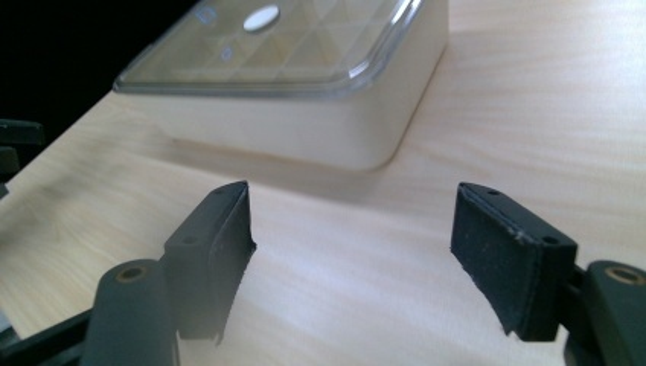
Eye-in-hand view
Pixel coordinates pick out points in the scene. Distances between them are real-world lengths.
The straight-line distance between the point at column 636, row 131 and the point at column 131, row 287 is 266 mm.
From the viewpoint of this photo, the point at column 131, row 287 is 61 mm away.
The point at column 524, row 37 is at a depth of 283 mm.
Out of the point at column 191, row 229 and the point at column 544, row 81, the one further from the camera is the point at column 544, row 81.
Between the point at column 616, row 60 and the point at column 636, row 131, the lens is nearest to the point at column 636, row 131.
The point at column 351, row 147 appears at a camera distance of 223 mm.
